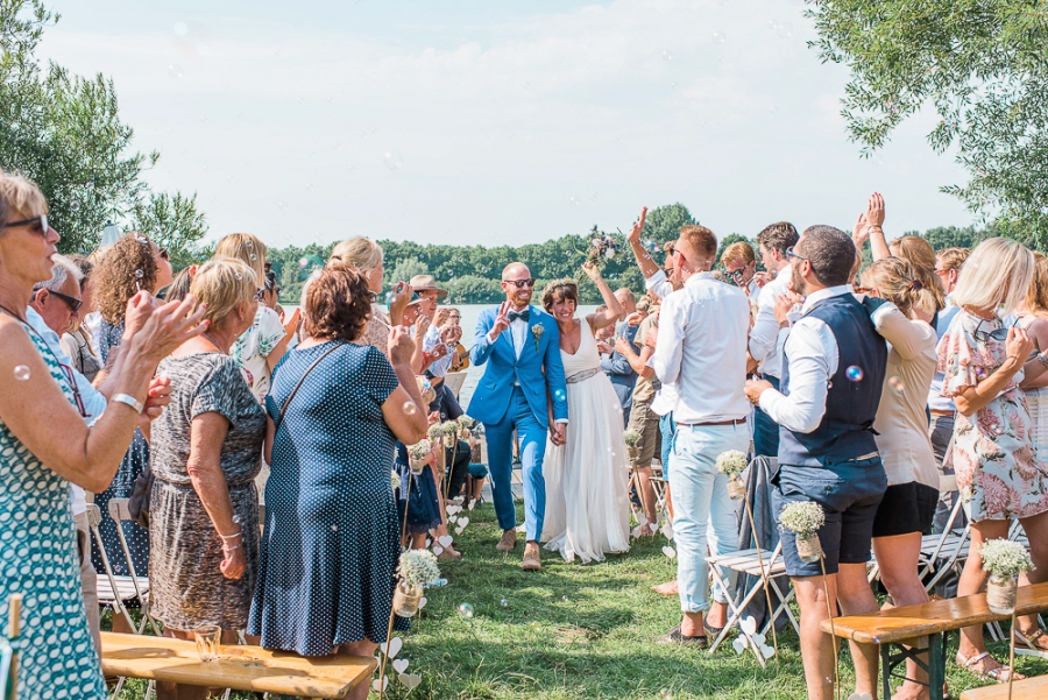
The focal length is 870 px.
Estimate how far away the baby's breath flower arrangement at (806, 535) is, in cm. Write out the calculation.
Edges: (805, 500), (805, 562)
Physical span ≈ 23.1 cm
Span in pixels = 562 - 500 = 62 px
Depth = focal length × physical span / span in pixels = 870 × 23.1 / 62 = 324.1 cm
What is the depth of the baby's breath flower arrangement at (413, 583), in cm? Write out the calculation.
Edges: (420, 549), (410, 617)
Physical span ≈ 24.9 cm
Span in pixels = √((420 - 410)² + (617 - 549)²) = 69 px
Depth = focal length × physical span / span in pixels = 870 × 24.9 / 69 = 314.0 cm
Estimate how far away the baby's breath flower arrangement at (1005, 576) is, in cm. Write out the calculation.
Edges: (1005, 539), (1005, 614)
Physical span ≈ 26.8 cm
Span in pixels = 614 - 539 = 75 px
Depth = focal length × physical span / span in pixels = 870 × 26.8 / 75 = 310.9 cm
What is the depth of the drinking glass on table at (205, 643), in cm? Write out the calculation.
Edges: (207, 625), (207, 661)
Physical span ≈ 13.0 cm
Span in pixels = 661 - 625 = 36 px
Depth = focal length × physical span / span in pixels = 870 × 13.0 / 36 = 314.2 cm
